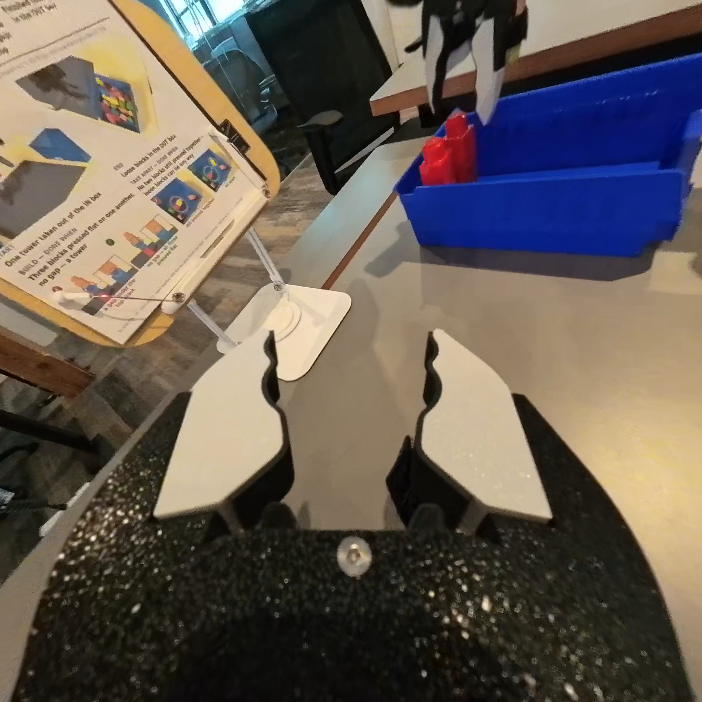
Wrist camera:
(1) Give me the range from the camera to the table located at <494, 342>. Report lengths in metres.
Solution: About 0.331m.
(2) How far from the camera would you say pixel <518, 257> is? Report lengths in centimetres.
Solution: About 38.6cm.
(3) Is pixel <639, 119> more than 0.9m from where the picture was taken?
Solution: No.
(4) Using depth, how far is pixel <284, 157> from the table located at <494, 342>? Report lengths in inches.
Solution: About 140.2in.
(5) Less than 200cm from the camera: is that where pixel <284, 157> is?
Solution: No.
